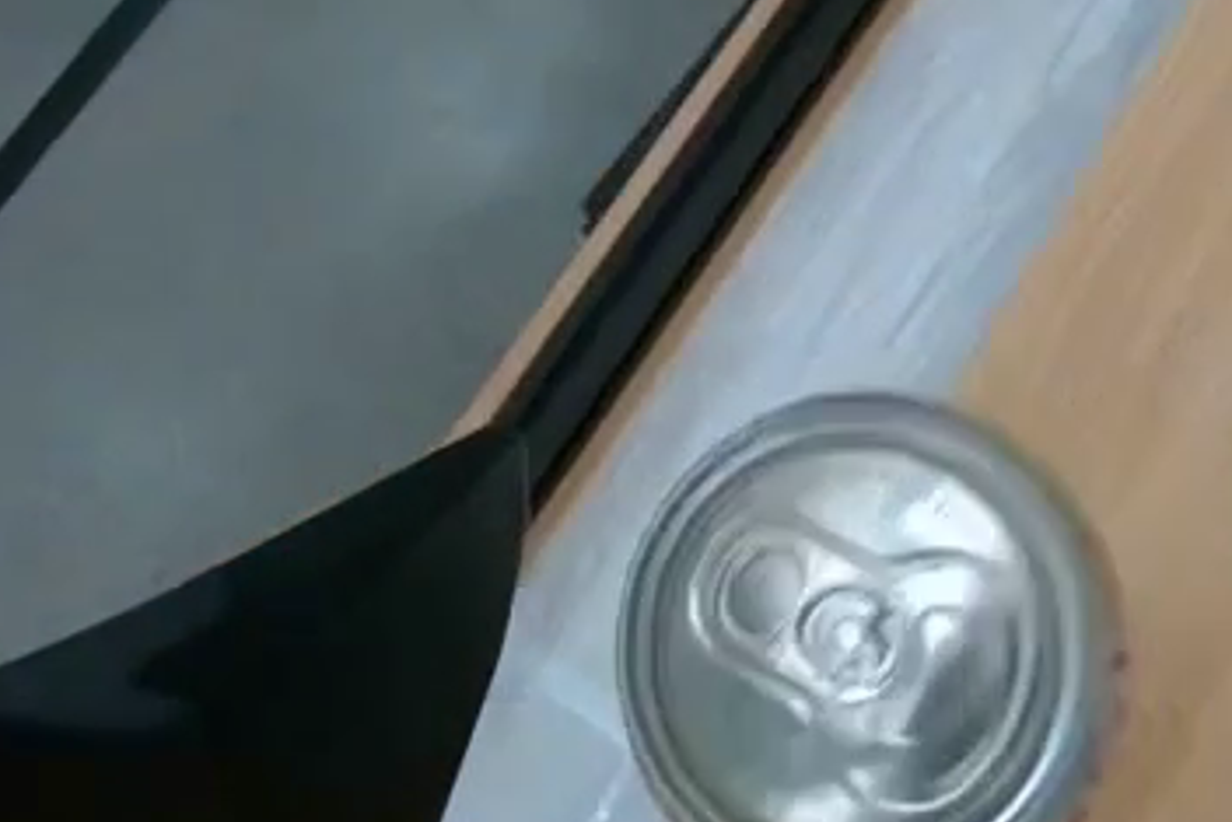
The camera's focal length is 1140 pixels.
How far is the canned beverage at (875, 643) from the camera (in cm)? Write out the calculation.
Actual span ~ 5.6 cm
Edge pixels: (621, 643), (1114, 643)
Apparent span = 1114 - 621 = 493 px
Depth = focal length * actual span / apparent span = 1140 * 5.6 / 493 = 12.9 cm
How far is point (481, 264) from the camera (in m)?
1.270
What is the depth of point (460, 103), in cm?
135.3
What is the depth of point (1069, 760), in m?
0.123
